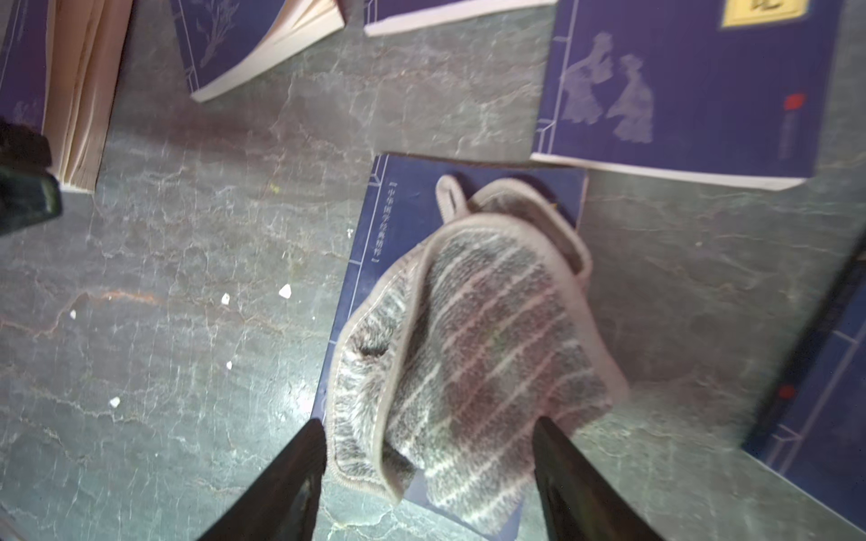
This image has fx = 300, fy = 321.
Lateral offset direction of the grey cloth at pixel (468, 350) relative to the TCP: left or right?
Measured against the claw, the grey cloth at pixel (468, 350) lies right.
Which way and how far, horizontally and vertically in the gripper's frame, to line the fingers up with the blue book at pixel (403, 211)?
The in-plane displacement from the gripper axis to the blue book at pixel (403, 211) amounts to 1.7 cm left and 3.2 cm up.
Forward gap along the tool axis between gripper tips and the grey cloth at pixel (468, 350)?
The axial distance from the jaws to the grey cloth at pixel (468, 350) is 4.4 cm.
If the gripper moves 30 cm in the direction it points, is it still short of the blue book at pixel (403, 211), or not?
nope
